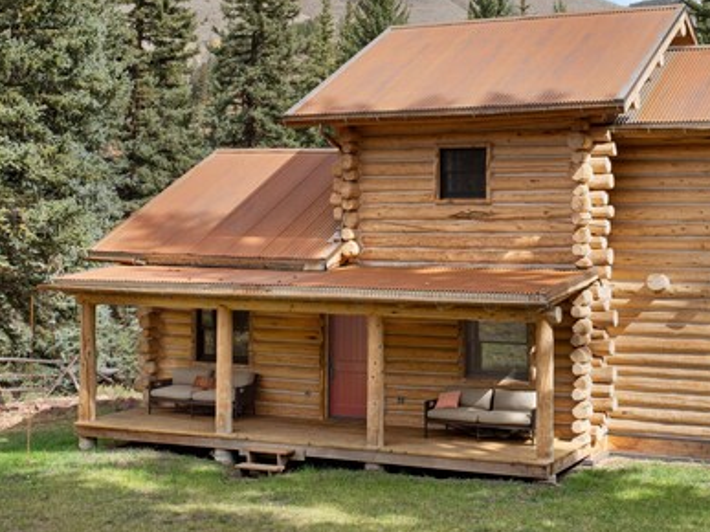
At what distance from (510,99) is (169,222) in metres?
7.79

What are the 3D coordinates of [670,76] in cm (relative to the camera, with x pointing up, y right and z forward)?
(332, 553, 1686)

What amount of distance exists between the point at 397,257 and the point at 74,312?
456 inches

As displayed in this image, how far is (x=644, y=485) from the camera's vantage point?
45.8 feet

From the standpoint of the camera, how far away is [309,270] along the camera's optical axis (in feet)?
55.1

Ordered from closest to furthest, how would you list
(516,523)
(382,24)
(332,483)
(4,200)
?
1. (516,523)
2. (332,483)
3. (4,200)
4. (382,24)

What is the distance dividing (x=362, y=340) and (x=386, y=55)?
5659 millimetres

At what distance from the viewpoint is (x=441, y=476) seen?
14.9 m

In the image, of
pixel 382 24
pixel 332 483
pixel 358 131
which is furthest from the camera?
pixel 382 24

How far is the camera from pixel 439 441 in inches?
613

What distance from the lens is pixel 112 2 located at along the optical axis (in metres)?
36.5

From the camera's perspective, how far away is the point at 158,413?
61.1 ft

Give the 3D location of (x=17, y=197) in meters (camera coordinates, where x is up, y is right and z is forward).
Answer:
(1.46, -7.08, 21.06)

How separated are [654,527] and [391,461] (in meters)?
4.36

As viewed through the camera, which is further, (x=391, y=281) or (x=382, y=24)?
(x=382, y=24)

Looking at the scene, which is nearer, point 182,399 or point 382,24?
point 182,399

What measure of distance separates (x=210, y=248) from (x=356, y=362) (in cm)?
348

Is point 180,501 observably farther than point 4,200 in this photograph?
No

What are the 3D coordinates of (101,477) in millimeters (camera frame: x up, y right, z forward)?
(-3119, -3731, 15003)

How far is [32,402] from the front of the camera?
24.3 meters

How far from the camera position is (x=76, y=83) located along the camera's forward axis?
22.0 m

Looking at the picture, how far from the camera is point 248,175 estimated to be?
68.7ft

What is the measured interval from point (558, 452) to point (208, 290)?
5905 mm
